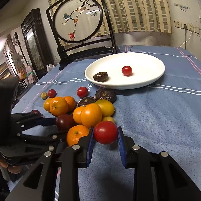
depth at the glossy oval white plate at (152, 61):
28.1 cm
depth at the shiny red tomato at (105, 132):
10.1 cm
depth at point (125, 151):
6.8 cm
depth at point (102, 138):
10.0 cm
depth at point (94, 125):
14.3 cm
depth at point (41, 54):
125.5 cm
